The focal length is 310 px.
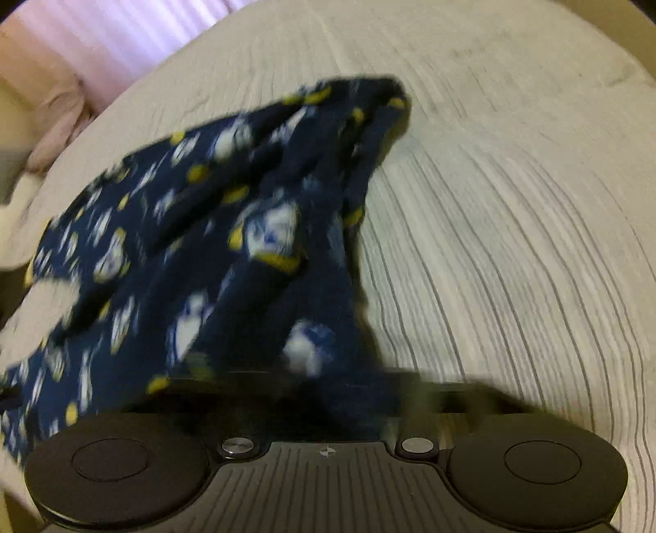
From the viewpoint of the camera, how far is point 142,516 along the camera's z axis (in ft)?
0.106

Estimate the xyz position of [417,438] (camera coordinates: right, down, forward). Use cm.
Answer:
(1.8, 3.4, 6.1)

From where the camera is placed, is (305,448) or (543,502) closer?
(543,502)

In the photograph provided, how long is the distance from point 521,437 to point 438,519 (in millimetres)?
32

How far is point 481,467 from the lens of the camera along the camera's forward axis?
0.049 metres

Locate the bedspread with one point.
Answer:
(513, 246)

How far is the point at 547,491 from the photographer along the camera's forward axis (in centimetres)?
3.8

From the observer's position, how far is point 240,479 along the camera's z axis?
0.048 metres

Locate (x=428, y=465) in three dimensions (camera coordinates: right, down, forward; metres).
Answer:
(0.019, 0.037, 0.053)

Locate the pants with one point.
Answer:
[204, 246]

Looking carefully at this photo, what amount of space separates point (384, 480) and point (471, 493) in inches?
0.67

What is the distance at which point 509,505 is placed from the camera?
0.038 metres

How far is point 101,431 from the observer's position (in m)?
0.051

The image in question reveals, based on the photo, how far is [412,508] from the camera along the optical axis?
4.2 cm

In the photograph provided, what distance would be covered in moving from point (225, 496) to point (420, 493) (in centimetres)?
3.5

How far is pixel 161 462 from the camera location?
47mm
